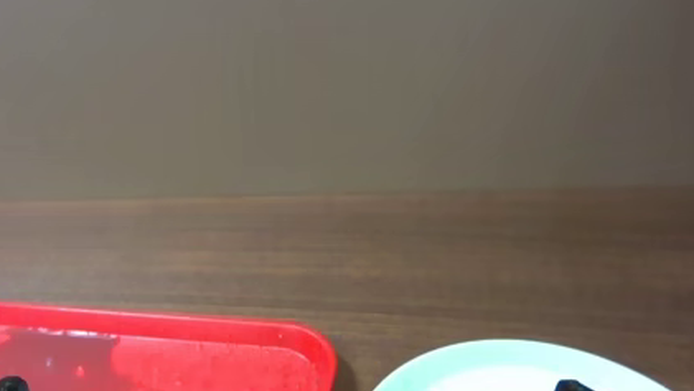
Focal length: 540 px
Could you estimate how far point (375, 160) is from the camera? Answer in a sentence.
Point (375, 160) has a depth from the camera of 62.2 cm.

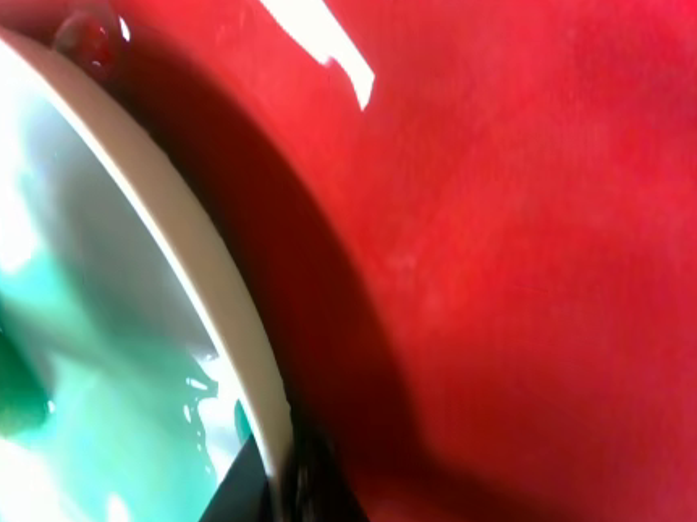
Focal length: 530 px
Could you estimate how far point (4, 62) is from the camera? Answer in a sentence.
Point (4, 62) has a depth from the camera of 10.2 cm.

